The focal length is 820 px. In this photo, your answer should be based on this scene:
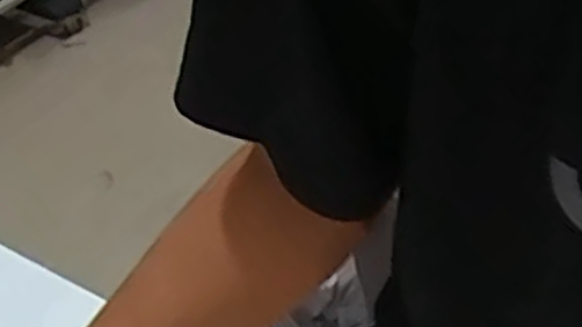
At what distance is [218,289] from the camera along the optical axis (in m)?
0.436

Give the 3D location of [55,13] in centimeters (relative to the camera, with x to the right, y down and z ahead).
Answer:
(-78.3, -49.8, 266.6)

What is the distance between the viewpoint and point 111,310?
17.35 inches

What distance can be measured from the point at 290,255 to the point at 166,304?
0.070m

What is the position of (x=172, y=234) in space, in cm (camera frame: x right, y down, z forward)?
(-6.4, 3.8, 44.1)

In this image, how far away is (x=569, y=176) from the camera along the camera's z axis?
0.278 m

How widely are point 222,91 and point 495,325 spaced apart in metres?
0.176

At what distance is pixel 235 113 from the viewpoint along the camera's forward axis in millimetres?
409

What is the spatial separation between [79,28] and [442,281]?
2.521m

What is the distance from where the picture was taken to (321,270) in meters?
0.450

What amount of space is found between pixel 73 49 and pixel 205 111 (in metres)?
2.367

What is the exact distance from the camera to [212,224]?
43.3 cm

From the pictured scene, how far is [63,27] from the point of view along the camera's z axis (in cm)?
271.6

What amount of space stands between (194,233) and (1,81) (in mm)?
2267

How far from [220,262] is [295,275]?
0.041 m

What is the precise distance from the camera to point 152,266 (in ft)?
1.440

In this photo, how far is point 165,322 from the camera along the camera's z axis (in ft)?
1.411

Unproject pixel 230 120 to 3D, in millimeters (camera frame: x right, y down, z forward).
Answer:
(-31, -22, 409)
